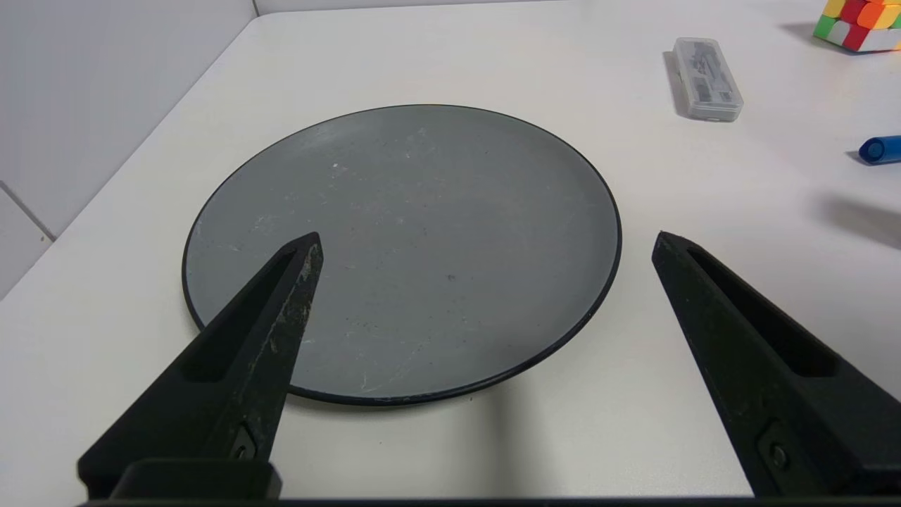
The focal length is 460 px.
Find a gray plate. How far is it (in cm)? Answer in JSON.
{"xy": [458, 208], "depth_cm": 26.5}
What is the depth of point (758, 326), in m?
0.086
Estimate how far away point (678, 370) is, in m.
0.195
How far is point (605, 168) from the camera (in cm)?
30.0
